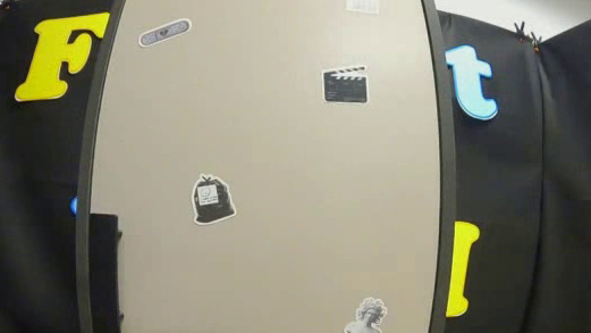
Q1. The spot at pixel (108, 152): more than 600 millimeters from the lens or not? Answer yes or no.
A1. No

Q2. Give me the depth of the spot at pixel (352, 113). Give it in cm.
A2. 34 centimeters

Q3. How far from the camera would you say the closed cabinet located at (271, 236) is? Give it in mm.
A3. 323 millimeters

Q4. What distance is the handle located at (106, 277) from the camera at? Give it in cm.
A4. 29 centimeters

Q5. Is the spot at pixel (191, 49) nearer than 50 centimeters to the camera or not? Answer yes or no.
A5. Yes

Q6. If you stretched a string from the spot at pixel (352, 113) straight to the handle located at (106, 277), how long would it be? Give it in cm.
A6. 29 centimeters

